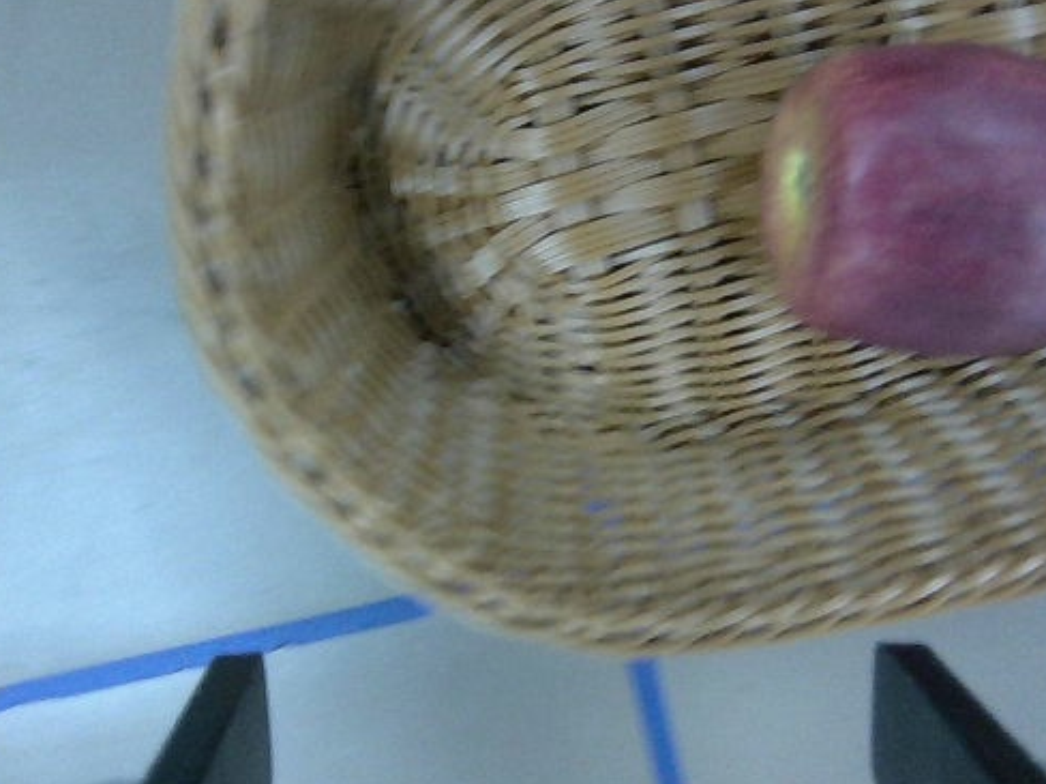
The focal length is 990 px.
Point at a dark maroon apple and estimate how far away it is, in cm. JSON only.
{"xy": [942, 178], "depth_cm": 21.2}
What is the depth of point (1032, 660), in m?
0.341
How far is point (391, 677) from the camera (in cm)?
33.2
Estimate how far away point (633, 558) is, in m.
0.270
